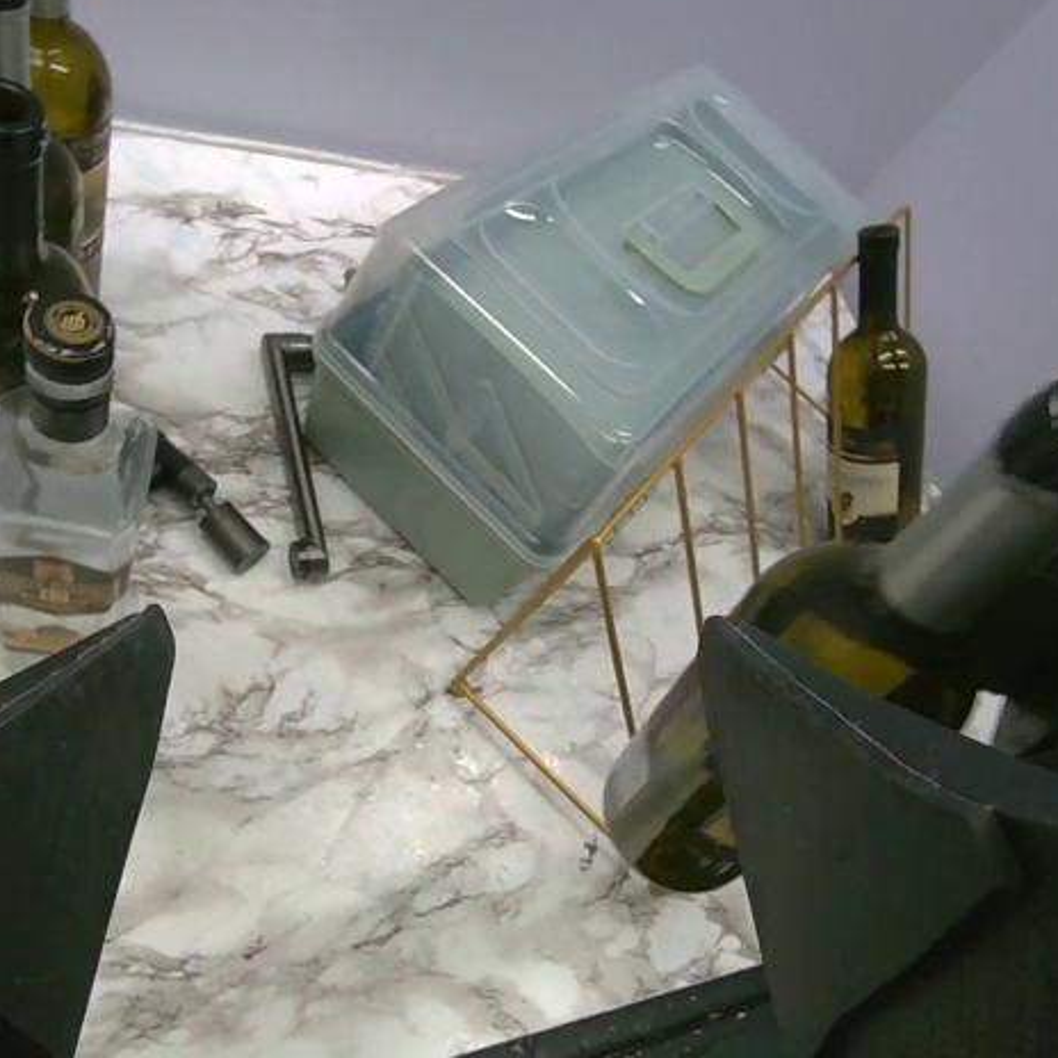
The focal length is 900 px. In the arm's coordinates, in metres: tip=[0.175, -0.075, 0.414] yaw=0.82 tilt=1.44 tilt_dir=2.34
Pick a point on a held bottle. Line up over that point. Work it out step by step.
Held bottle: at (835, 635)
Going straight down, the gripper lands at: (171, 933)
Error right in the picture ≈ 0.149 m
Error up in the picture ≈ 0.051 m
Picture right, in the arm's axes = (cos(yaw), sin(yaw)) = (cos(0.82), sin(0.82)) = (0.682, 0.731)
Picture up, in the arm's axes = (-sin(yaw), cos(yaw)) = (-0.731, 0.682)
Move = error right * picture right + error up * picture up = 0.149 * (0.682, 0.731) + 0.051 * (-0.731, 0.682) = (0.064, 0.144) m
New position = tip + move = (0.175, -0.075) + (0.064, 0.144) = (0.239, 0.069) m
Length of the move = sqrt(0.064^2 + 0.144^2) = 0.158 m
Lined up already (within 0.02 m)? 0.158 >= 0.02, so no
